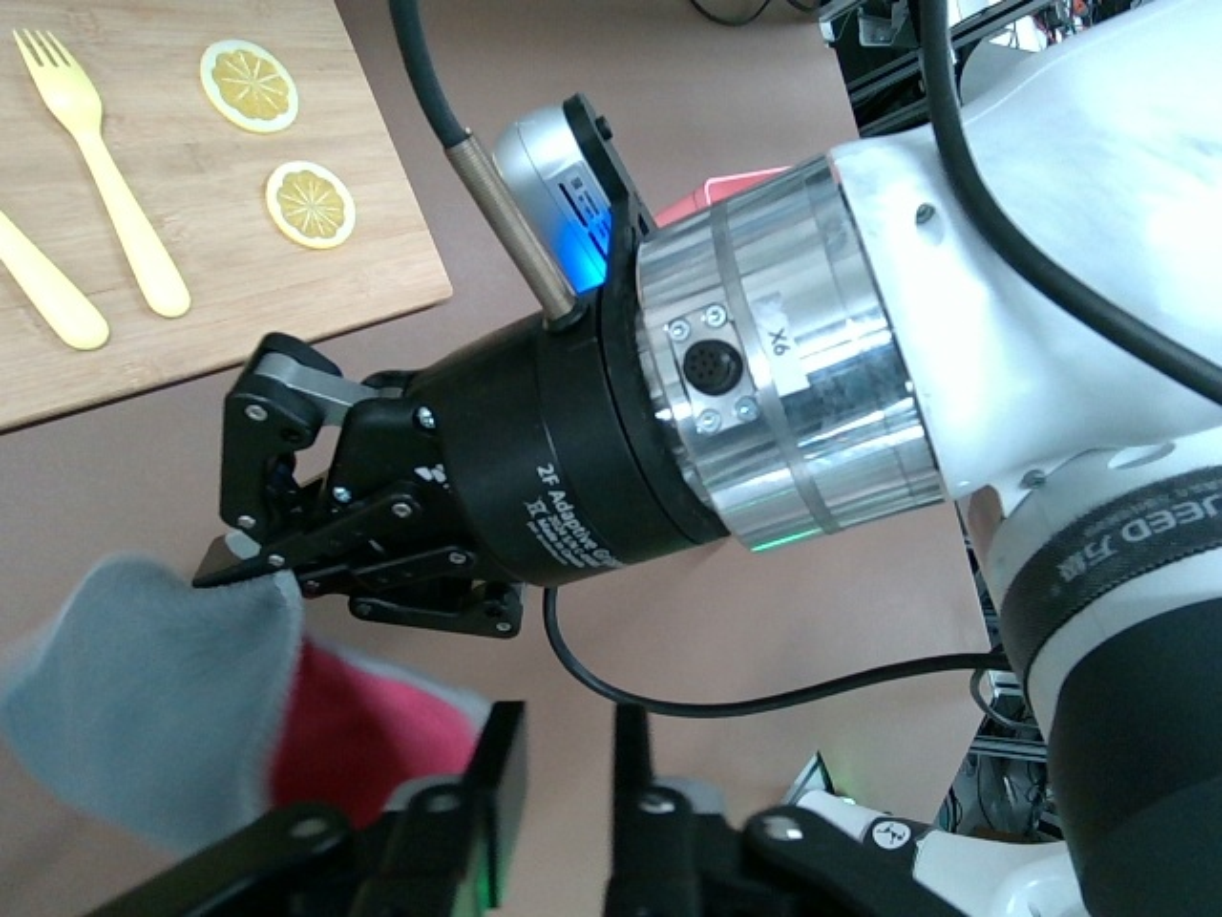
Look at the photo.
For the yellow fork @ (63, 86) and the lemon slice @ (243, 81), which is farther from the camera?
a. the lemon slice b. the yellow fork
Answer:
a
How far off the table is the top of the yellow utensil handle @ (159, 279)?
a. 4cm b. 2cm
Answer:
b
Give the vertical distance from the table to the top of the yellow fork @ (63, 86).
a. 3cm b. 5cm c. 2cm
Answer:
c
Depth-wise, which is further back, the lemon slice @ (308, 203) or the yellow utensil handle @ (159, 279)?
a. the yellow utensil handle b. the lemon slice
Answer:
b
